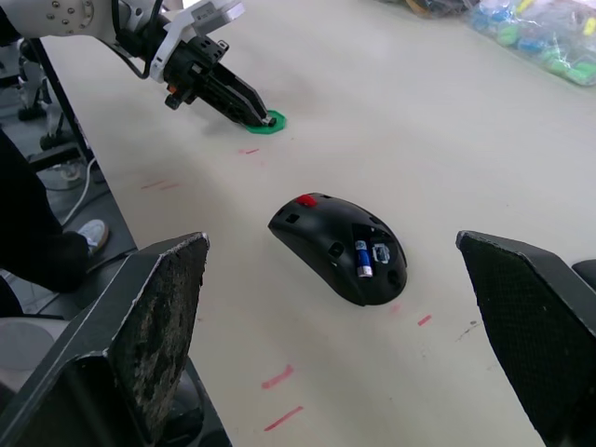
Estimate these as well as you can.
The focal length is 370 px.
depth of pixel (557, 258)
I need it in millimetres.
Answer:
Roughly 73 mm from the viewpoint.
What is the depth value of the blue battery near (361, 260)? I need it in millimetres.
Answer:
Around 224 mm.
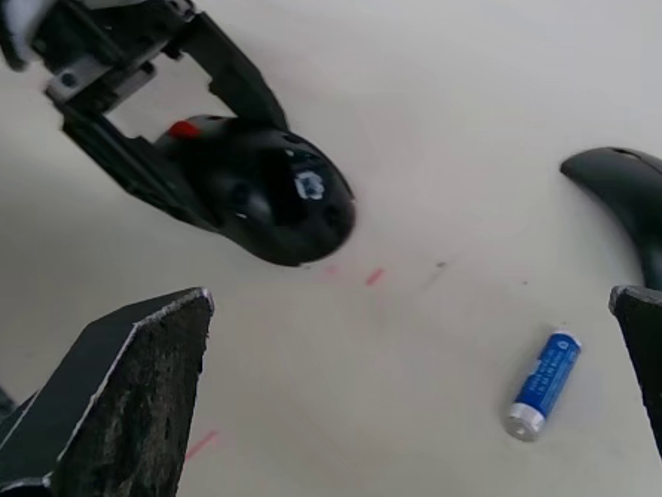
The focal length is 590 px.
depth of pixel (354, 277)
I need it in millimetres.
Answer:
Roughly 259 mm from the viewpoint.
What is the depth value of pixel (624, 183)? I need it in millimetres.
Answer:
Around 276 mm.
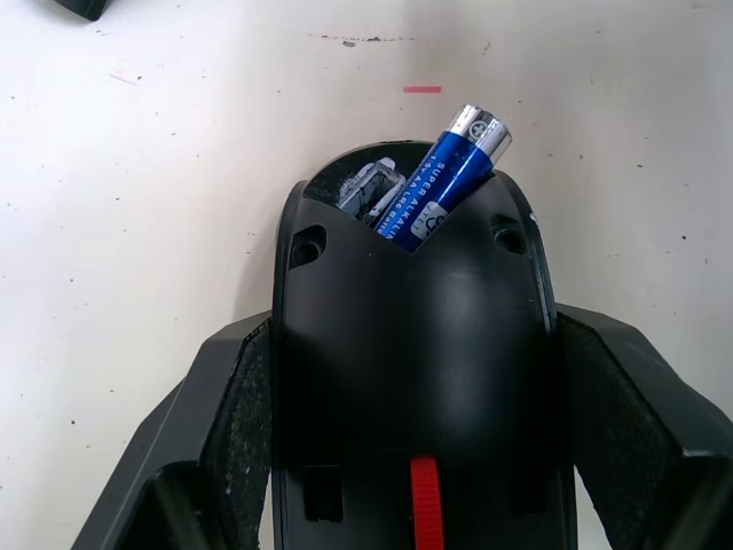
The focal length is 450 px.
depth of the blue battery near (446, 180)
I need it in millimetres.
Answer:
Roughly 91 mm from the viewpoint.
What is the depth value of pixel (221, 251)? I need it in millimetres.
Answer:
Around 122 mm.
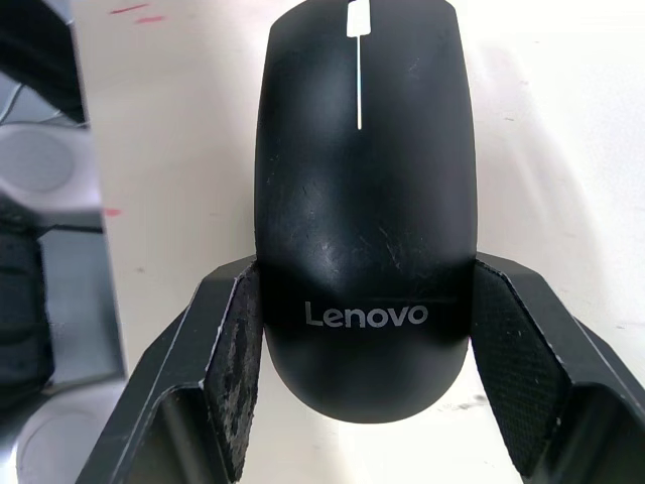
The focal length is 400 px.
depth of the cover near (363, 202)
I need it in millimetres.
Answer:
Roughly 82 mm from the viewpoint.
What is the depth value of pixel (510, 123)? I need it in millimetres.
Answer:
Around 193 mm.
